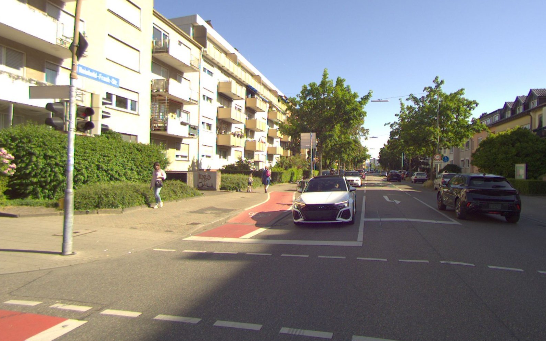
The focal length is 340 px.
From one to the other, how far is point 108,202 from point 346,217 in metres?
7.94

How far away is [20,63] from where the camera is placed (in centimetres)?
1529

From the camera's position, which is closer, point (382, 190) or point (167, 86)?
point (382, 190)

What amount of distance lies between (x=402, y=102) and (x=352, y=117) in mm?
11285

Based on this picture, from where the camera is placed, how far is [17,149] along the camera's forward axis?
11649 millimetres

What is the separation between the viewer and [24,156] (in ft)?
38.4

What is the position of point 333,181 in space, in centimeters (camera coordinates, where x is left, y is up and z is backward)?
(-212, -35, -1170)

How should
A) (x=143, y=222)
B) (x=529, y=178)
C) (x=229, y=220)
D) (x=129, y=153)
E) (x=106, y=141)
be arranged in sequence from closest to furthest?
(x=143, y=222) < (x=229, y=220) < (x=106, y=141) < (x=129, y=153) < (x=529, y=178)

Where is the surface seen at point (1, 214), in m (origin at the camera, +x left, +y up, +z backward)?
(8.02, -1.24, -10.23)

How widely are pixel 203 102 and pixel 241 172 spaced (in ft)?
35.5

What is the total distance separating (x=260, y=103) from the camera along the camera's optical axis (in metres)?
45.3

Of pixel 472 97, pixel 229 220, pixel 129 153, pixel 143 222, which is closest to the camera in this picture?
pixel 143 222

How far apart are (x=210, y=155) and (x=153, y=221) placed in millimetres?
25772

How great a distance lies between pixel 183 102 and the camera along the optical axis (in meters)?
29.3

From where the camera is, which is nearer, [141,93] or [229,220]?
[229,220]

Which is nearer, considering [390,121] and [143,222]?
[143,222]

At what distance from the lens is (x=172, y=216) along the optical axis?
10497 millimetres

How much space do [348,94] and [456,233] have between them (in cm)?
2324

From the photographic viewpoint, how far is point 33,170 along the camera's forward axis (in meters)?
12.9

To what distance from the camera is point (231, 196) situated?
16634 mm

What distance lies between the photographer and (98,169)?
538 inches

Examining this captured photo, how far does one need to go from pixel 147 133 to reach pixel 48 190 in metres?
12.2

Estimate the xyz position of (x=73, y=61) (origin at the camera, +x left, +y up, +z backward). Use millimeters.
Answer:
(3801, 1997, -6491)
